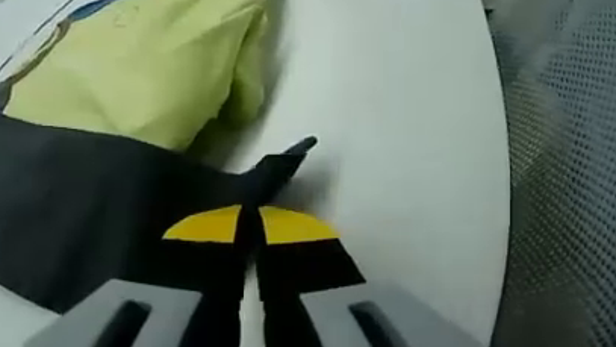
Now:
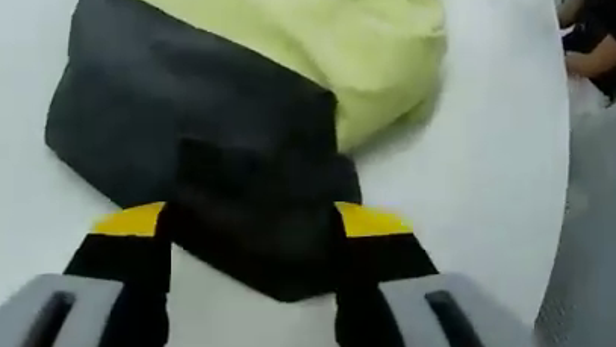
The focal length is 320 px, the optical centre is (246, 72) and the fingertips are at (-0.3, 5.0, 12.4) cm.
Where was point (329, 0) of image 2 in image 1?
[146, 38]
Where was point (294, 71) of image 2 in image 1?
[96, 133]
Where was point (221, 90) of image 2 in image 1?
[53, 176]
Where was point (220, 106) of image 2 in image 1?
[51, 191]
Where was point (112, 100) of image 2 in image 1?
[4, 216]
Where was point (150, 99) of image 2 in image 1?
[20, 204]
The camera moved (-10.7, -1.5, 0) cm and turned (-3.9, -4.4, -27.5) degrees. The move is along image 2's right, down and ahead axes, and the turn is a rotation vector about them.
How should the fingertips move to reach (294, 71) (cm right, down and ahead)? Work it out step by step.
Match in image 1: (96, 133)
Lens distortion: too large to triangulate
Depth: about 18.0 cm
Right of the camera = (x - centre x) * depth / focal length = (294 - 246) * 18.0 / 320 = 2.7 cm
Down from the camera = (y - centre y) * depth / focal length = (71 - 72) * 18.0 / 320 = -0.1 cm
Offset = (right, down, depth) - fingertips = (2.7, -0.1, 18.0) - (-0.3, 5.0, 12.4) = (3.0, -5.1, 5.6) cm
Between the fingers? no
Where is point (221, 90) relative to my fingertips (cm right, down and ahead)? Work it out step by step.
Match in image 1: (53, 176)
Lens distortion: too large to triangulate
Depth: about 17.5 cm
Right of the camera = (x - centre x) * depth / focal length = (221 - 246) * 17.5 / 320 = -1.4 cm
Down from the camera = (y - centre y) * depth / focal length = (90 - 72) * 17.5 / 320 = 1.0 cm
Offset = (right, down, depth) - fingertips = (-1.4, 1.0, 17.5) - (-0.3, 5.0, 12.4) = (-1.1, -4.0, 5.1) cm
Between the fingers? no
